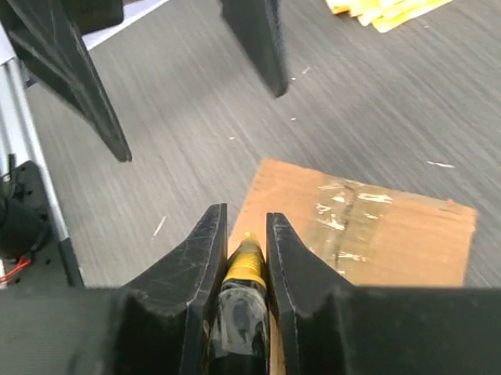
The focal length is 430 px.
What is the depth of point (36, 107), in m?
0.591
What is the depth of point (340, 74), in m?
0.484
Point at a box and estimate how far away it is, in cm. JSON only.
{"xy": [379, 236], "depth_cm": 29.2}
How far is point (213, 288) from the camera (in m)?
0.086
